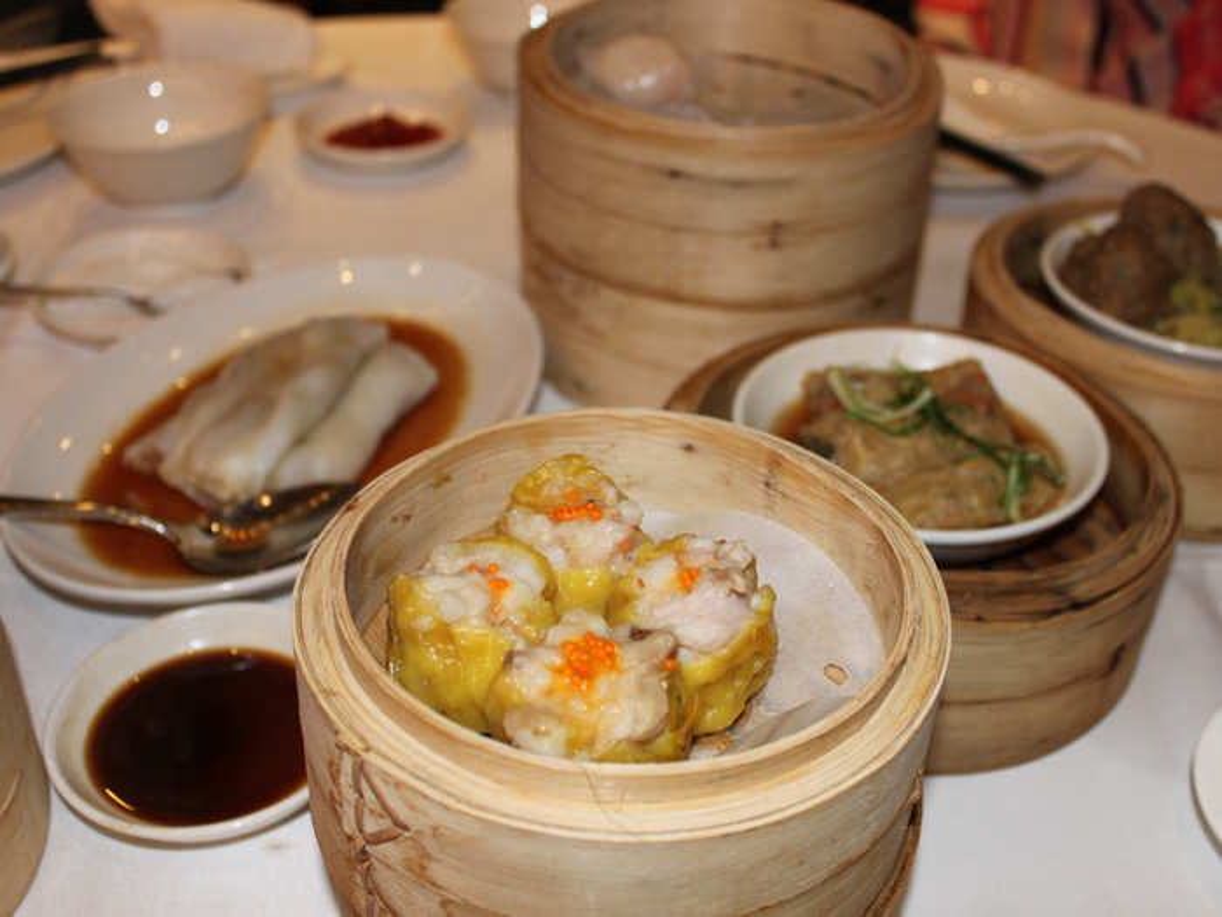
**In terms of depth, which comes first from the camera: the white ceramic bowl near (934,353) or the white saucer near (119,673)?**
Looking at the white ceramic bowl near (934,353) and the white saucer near (119,673), the camera sits closer to the white saucer.

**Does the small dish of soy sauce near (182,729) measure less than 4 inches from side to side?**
yep

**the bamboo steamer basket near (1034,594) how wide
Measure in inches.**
The width of the bamboo steamer basket near (1034,594) is 5.7 inches.

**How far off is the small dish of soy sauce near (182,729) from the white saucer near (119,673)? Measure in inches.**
As the crow flies, the white saucer near (119,673) to the small dish of soy sauce near (182,729) is 1.1 inches.

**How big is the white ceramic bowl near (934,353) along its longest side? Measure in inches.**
The longest visible dimension of the white ceramic bowl near (934,353) is 4.7 inches.

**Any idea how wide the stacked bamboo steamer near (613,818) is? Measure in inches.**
The physical width of the stacked bamboo steamer near (613,818) comes out to 5.7 inches.

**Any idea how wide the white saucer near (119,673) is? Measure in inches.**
The estimated width of the white saucer near (119,673) is 3.2 inches.

